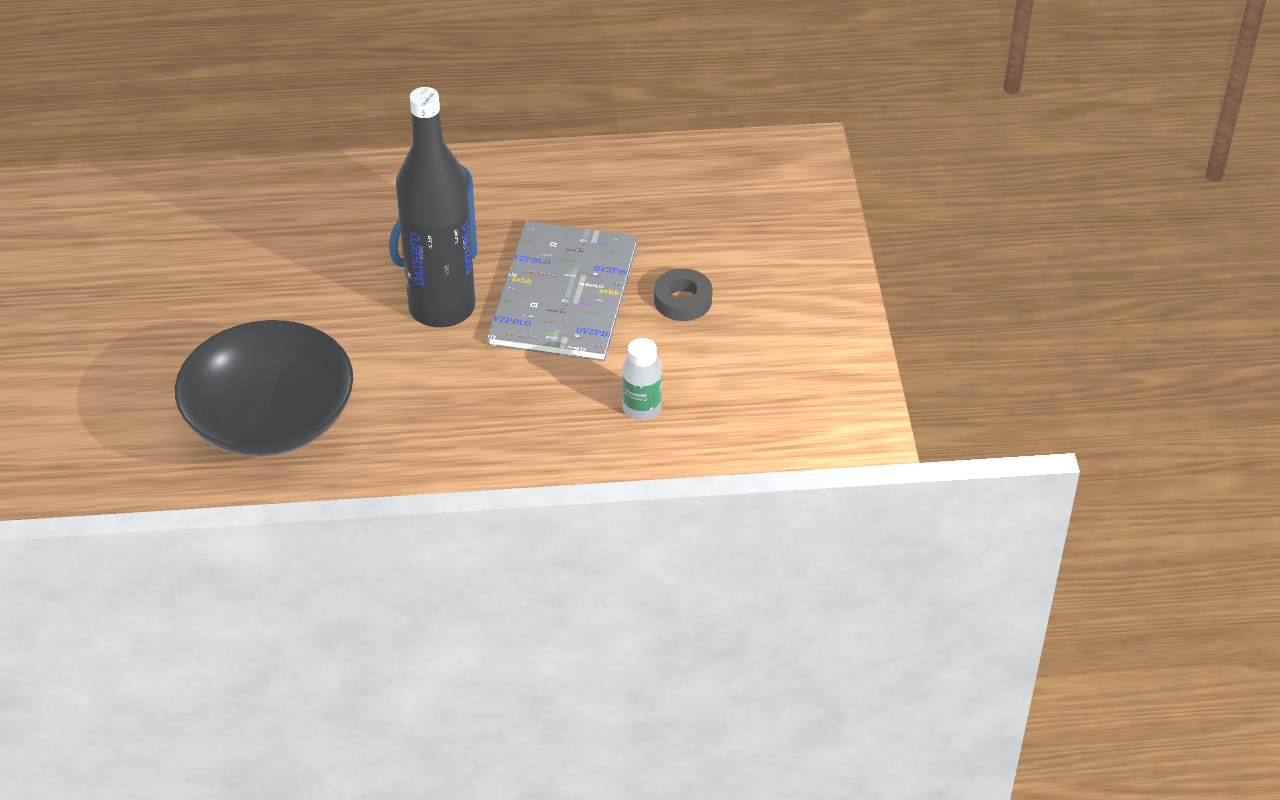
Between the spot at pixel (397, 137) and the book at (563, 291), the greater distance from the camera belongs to the spot at pixel (397, 137).
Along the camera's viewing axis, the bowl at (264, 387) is 251 centimeters out.
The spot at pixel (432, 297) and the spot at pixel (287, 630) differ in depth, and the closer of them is the spot at pixel (287, 630).
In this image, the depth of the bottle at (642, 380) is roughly 244 centimeters.
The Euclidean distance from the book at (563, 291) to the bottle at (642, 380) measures 21 centimeters.
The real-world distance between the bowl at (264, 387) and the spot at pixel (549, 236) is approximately 38 centimeters.
